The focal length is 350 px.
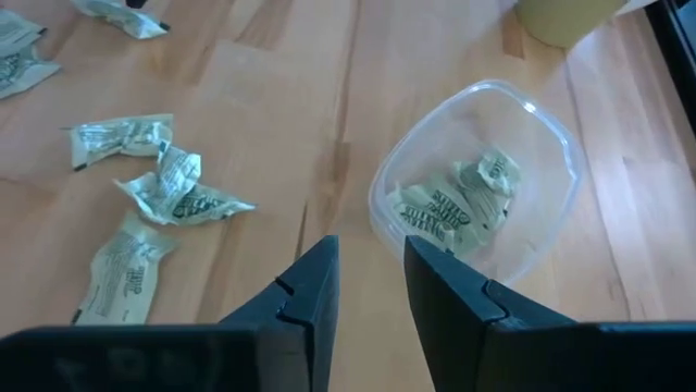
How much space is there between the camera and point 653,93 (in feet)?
1.179

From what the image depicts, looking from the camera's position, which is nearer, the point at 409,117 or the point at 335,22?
the point at 409,117

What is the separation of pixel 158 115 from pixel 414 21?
232 millimetres

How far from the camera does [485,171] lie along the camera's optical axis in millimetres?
243

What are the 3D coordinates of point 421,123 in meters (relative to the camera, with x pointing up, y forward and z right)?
(0.041, 0.209, 0.045)

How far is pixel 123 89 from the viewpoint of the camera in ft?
0.734

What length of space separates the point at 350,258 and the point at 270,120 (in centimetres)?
10.7

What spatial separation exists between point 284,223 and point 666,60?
0.461 m

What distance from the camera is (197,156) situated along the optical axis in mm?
212

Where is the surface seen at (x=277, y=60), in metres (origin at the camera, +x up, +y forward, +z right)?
(0.099, 0.263, -0.050)

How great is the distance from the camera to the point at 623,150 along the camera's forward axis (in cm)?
31.1

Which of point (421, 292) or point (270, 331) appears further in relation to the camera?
point (421, 292)

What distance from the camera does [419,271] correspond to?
0.301 feet

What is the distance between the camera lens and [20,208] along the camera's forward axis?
0.182 metres

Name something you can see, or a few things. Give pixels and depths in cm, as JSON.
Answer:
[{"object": "tub", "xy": [535, 163], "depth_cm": 27.8}]

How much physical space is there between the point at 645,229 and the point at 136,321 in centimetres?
35.5

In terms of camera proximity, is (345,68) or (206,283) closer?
(206,283)

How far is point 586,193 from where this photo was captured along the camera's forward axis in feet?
0.915
